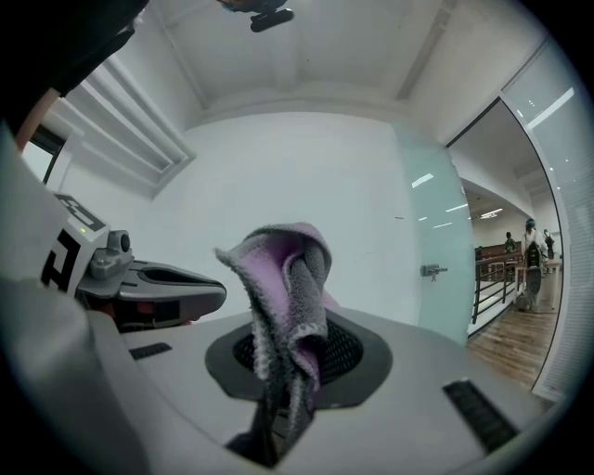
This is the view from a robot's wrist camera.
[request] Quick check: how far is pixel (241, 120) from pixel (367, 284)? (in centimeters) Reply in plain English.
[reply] From pixel (241, 120) to pixel (367, 284) it is 188.4 centimeters.
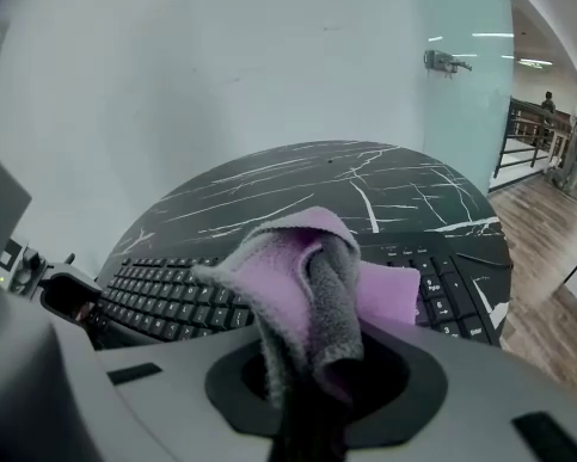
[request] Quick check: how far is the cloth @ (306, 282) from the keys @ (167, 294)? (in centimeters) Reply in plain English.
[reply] From the cloth @ (306, 282) to the keys @ (167, 294) it is 16.7 centimeters.
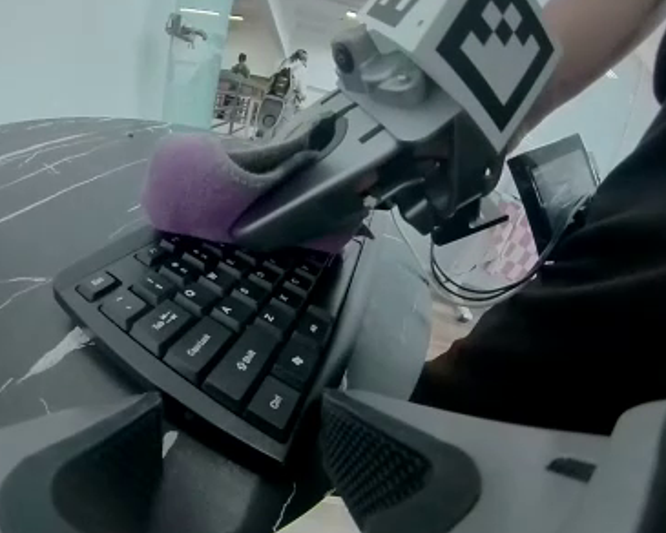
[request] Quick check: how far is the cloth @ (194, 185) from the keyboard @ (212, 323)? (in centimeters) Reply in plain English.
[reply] From the cloth @ (194, 185) to the keyboard @ (212, 323) it is 6.5 centimeters.
